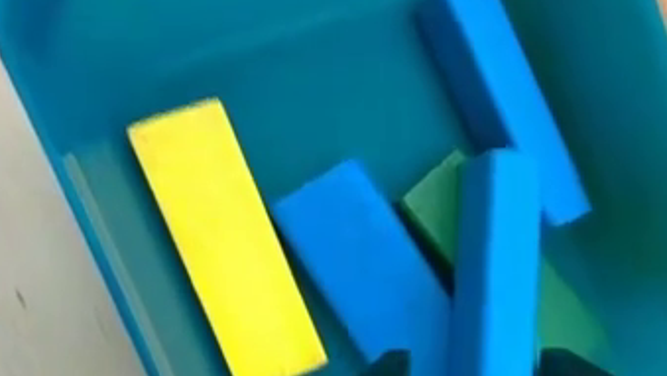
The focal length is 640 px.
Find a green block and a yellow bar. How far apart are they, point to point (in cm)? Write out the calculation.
Green block: at (441, 203), depth ≈ 17.6 cm
Yellow bar: at (225, 241), depth ≈ 16.3 cm
Gap across the image ≈ 5.7 cm
Depth gap = 17.6 − 16.3 = 1.3 cm
Straight-line distance = √(gap across the image² + depth gap²) = √(5.7² + 1.3²) = 5.8 cm
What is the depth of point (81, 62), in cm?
13.9
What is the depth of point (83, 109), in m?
0.139
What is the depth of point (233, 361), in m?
0.165
